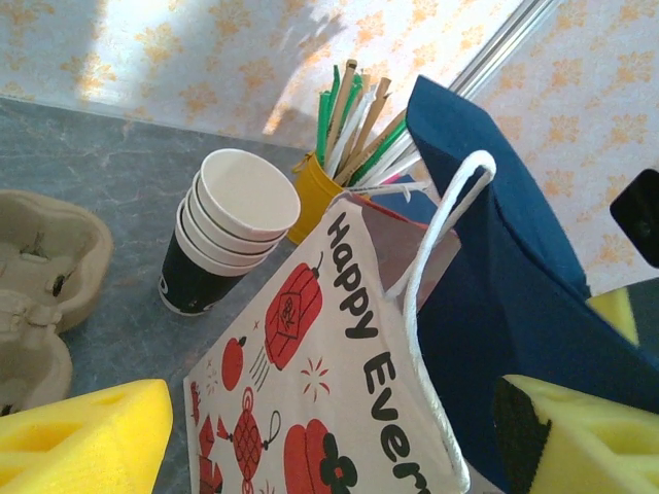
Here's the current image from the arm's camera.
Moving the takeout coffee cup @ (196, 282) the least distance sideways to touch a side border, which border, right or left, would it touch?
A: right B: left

B

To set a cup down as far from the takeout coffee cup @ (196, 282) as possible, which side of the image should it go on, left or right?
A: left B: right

B

